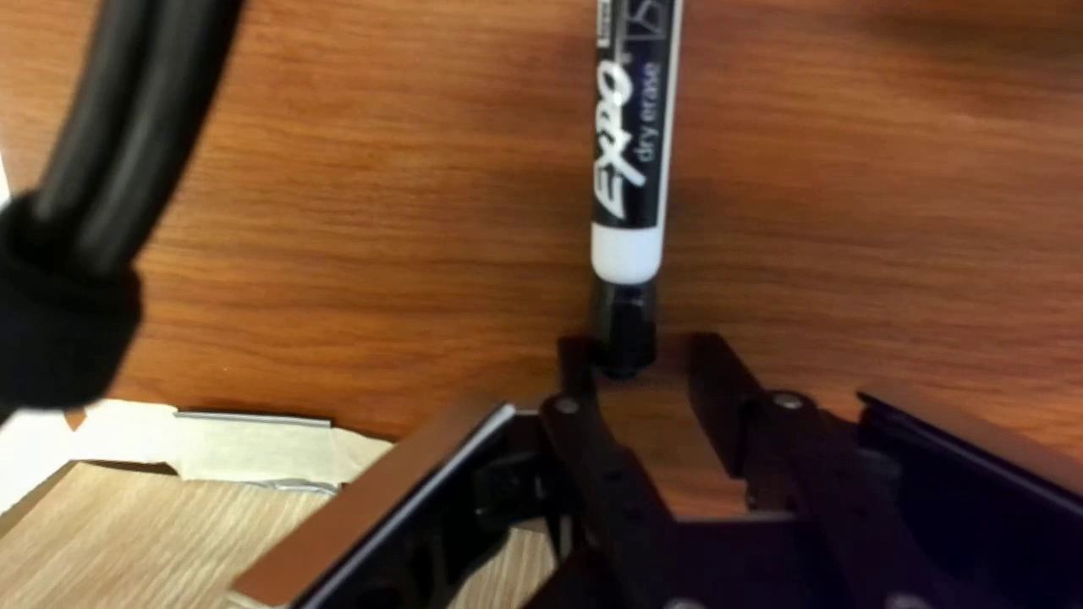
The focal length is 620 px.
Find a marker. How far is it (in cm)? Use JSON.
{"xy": [631, 152], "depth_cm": 13.1}
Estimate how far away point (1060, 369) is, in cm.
16.1
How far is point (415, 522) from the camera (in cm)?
9.7
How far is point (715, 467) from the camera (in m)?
0.18
